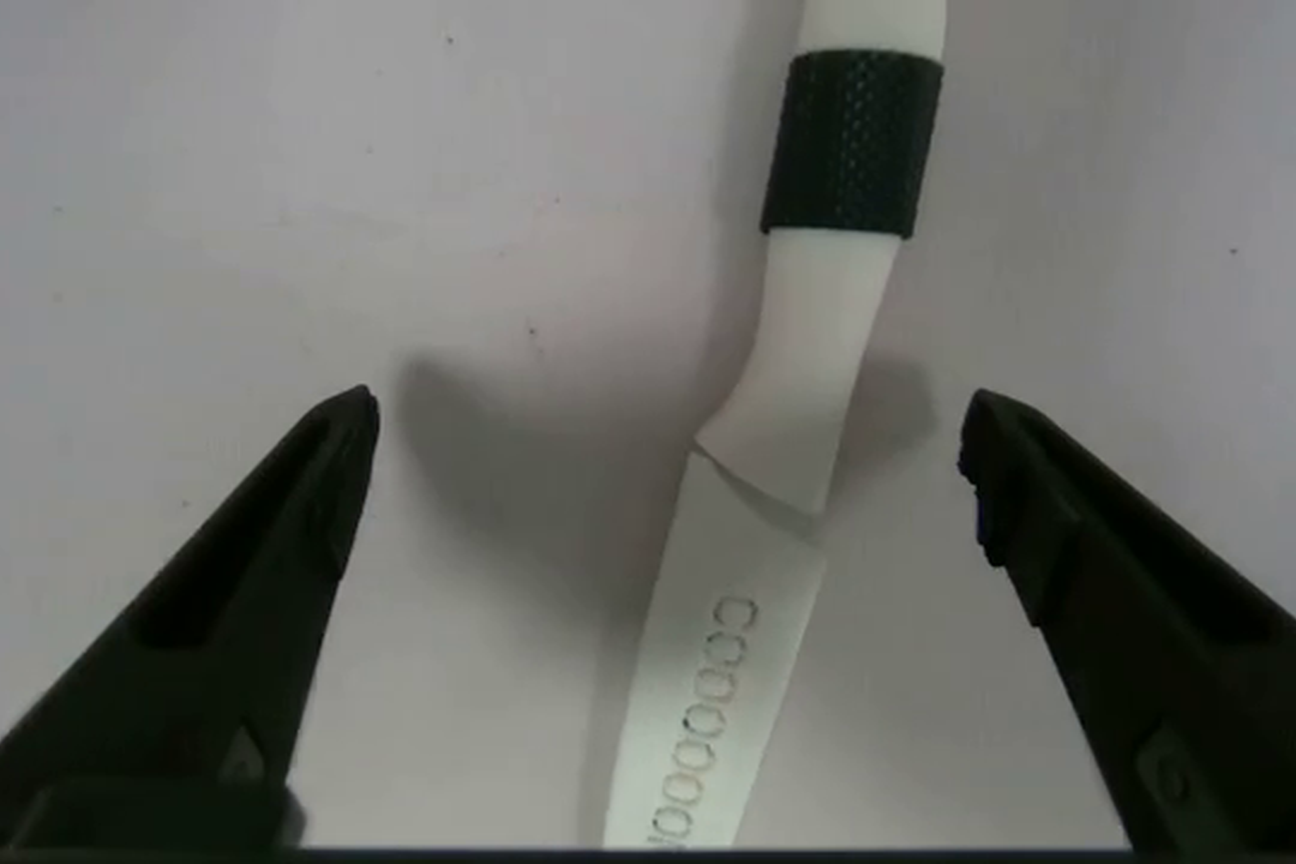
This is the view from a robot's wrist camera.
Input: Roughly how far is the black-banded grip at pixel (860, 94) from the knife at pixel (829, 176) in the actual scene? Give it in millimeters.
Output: approx. 12 millimeters
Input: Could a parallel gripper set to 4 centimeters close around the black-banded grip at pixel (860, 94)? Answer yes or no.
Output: yes
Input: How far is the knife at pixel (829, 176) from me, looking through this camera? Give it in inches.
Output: approx. 4.5 inches
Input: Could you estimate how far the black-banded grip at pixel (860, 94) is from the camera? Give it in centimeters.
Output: approx. 11.0 centimeters
